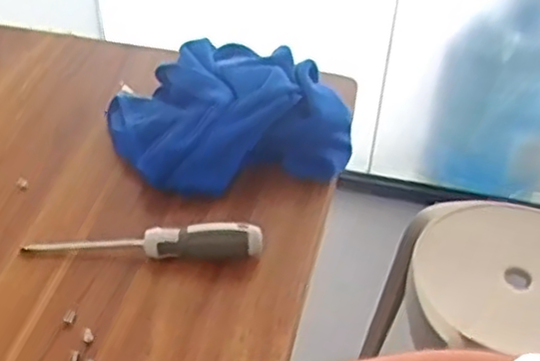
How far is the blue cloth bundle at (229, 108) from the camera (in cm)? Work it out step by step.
Opposite edges: (106, 117), (352, 117)
Actual size parallel to the image plane: about 21.8 cm
Size in pixels = 352 - 106 = 246 px
Focal length: about 720 px
Distance from the camera = focal length * actual size / size in pixels = 720 * 21.8 / 246 = 63.8 cm
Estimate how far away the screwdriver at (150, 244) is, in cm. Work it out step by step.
Opposite edges: (26, 245), (263, 244)
Actual size parallel to the image plane: about 18.1 cm
Size in pixels = sqrt((263 - 26)^2 + (245 - 244)^2) = 237 px
Distance from the camera = focal length * actual size / size in pixels = 720 * 18.1 / 237 = 55.0 cm
